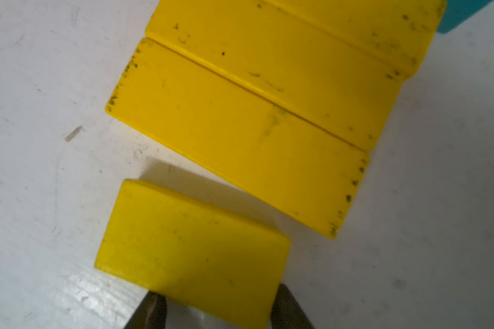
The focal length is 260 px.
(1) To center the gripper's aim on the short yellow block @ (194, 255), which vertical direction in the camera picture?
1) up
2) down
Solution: 1)
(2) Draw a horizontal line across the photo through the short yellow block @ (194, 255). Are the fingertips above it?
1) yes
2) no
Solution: 2)
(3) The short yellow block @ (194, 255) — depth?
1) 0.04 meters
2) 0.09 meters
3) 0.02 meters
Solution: 2)
